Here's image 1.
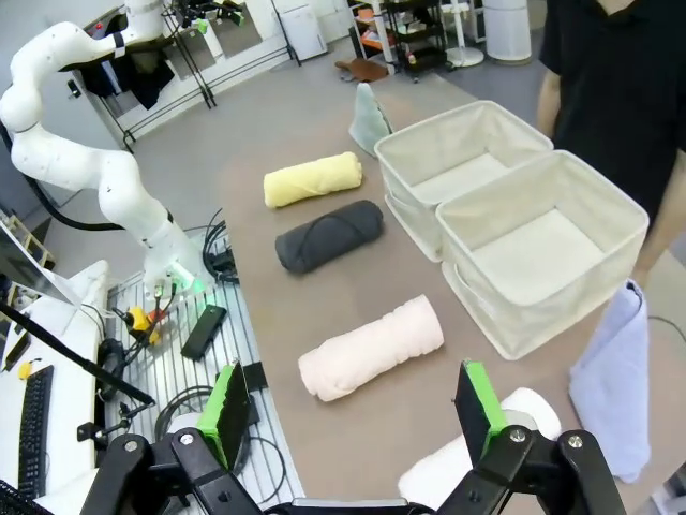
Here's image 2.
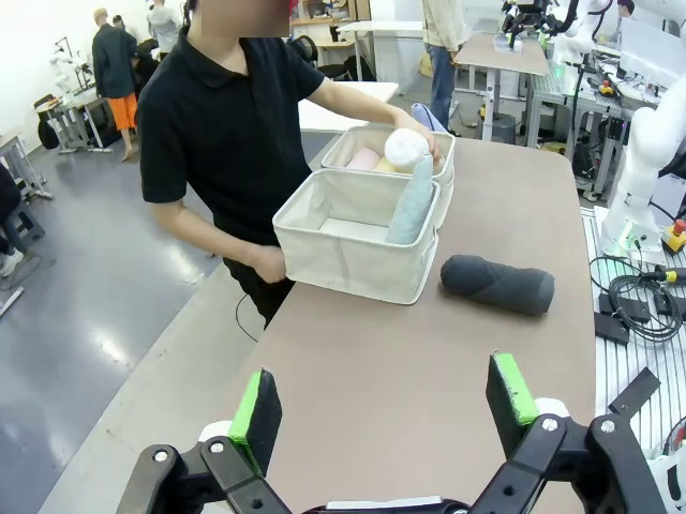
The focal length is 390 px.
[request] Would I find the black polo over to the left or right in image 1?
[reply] Right
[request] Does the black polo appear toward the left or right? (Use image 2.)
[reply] Left
